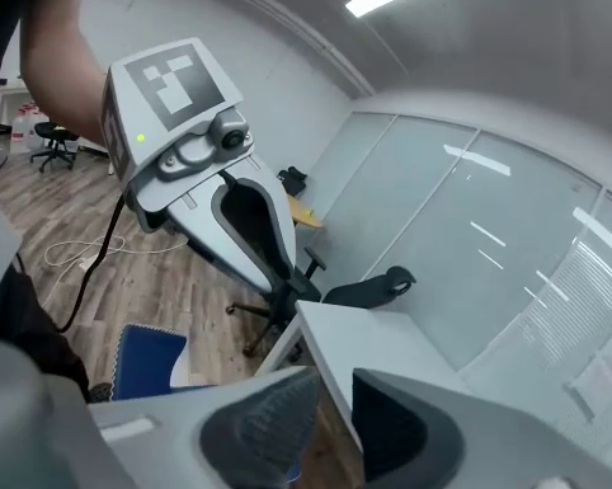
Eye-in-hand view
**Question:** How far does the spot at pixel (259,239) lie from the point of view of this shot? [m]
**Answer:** 0.195 metres

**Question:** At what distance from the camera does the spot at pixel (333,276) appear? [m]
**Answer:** 2.074 metres

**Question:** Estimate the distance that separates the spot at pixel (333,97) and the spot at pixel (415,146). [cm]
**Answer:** 190.6 centimetres

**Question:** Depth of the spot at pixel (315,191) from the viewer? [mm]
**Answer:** 2930 millimetres

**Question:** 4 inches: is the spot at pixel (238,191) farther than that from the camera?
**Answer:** yes

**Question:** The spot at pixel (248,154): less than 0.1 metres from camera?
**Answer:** no

